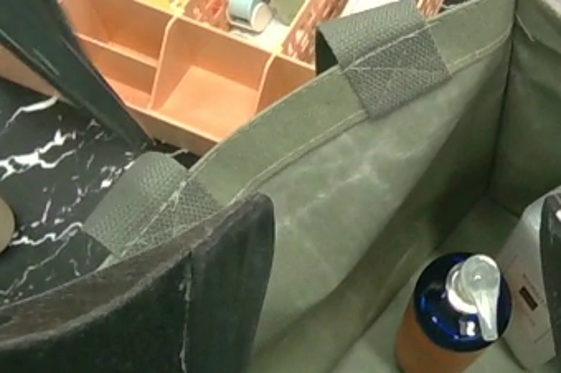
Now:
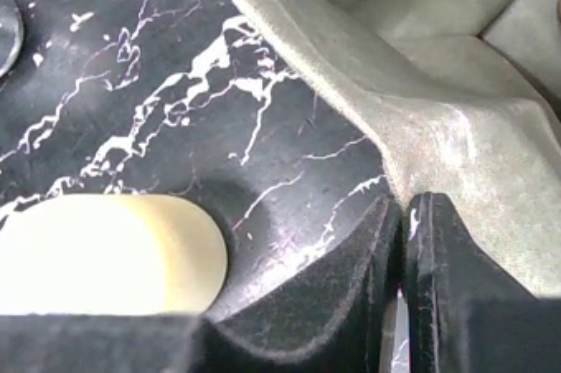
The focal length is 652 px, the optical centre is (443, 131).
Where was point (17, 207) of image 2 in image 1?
out of view
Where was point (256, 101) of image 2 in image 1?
out of view
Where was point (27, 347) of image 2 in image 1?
on the gripper
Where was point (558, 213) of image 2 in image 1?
out of view
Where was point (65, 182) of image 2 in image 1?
out of view
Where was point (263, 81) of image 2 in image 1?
out of view
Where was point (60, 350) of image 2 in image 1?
on the gripper
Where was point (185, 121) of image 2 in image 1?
out of view
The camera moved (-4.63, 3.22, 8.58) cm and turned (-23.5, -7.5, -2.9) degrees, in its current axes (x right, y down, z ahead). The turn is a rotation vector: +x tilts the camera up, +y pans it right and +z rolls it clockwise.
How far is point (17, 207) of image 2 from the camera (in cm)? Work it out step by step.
Same point in image 1: out of view, so can't triangulate
Depth ≈ 38.3 cm
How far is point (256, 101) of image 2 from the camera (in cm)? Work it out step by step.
Same point in image 1: out of view, so can't triangulate
Depth ≈ 39.5 cm
